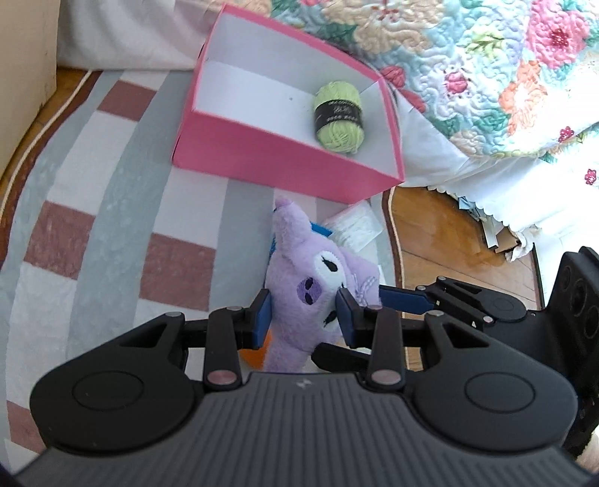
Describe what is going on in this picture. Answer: A black gripper is closed around a purple plush toy, with a second black gripper reaching in from the right. Behind the toy is an open pink box with a white inside, holding a ball of light green yarn. A bright floral quilt hangs at the upper right.
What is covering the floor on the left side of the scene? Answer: A rug with grey, white and reddish-brown blocks covers the floor there.
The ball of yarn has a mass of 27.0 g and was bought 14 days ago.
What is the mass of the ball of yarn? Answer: 27.0 g
Is the purple plush toy at (300, 285) set back farther from the camera than the rug at (94, 209)? (Y/N) Answer: N
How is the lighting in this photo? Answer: Bright, with washed-out areas at the right
